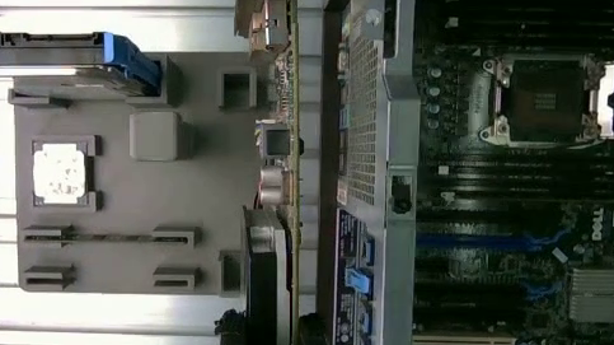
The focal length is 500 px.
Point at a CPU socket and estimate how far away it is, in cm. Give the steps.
Pixel: (544, 93)
Endpoints: (493, 99), (596, 102)
Span in the image = √((596 − 493)² + (102 − 99)²) = 103 px
Real span ≈ 8.2 cm
Distance = focal length × real span / span in the image = 500 × 8.2 / 103 = 39.8 cm
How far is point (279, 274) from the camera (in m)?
0.143
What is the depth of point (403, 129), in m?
0.262
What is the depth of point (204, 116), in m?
0.431
